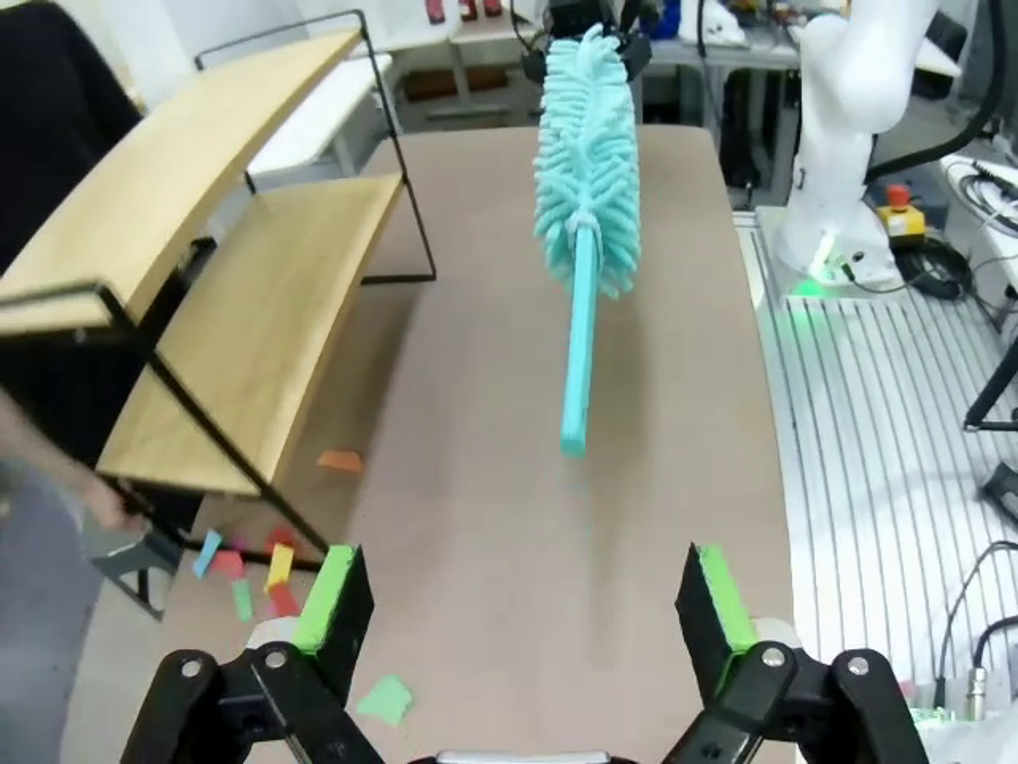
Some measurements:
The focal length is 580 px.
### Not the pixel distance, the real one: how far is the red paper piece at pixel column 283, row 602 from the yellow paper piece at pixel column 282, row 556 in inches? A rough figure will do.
approximately 2 inches

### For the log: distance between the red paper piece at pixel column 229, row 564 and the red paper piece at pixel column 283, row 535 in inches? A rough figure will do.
approximately 3 inches

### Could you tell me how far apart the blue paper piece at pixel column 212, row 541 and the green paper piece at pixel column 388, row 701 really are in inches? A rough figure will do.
approximately 10 inches

